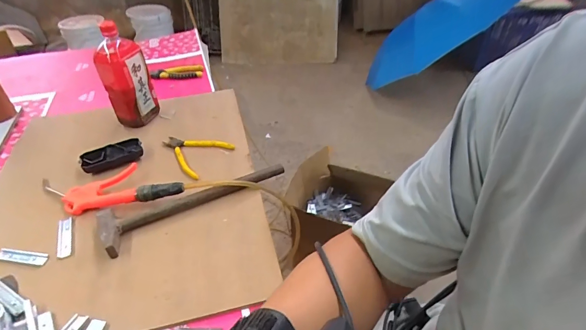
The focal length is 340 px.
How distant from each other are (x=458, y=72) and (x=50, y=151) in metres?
1.82

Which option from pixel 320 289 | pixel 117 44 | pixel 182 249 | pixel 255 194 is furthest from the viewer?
pixel 117 44

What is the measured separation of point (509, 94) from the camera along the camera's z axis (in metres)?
0.25

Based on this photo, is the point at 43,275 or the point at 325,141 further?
the point at 325,141

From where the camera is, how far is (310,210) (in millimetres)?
1236

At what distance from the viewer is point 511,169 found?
251 mm

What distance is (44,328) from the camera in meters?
0.42

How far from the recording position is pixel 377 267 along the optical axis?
344 millimetres

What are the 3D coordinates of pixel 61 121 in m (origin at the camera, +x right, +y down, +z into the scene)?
(-0.495, -0.093, 0.736)

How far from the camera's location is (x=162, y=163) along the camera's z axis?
674 millimetres

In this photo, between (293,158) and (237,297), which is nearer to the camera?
(237,297)

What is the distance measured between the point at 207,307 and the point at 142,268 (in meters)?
0.12

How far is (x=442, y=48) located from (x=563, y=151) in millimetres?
1531

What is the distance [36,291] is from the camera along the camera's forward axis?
1.527 feet

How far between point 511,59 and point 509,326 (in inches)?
8.18

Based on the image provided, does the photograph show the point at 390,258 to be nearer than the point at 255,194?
Yes

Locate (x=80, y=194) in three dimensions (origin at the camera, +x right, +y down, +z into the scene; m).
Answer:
(-0.356, 0.049, 0.576)

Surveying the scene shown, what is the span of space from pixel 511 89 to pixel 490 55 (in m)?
1.94

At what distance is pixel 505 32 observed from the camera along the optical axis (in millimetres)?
1851

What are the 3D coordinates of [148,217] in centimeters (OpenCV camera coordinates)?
(-22.4, 8.1, 53.5)

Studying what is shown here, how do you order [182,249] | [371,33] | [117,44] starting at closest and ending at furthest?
[182,249], [117,44], [371,33]

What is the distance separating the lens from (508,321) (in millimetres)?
267

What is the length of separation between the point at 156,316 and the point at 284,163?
1185 mm
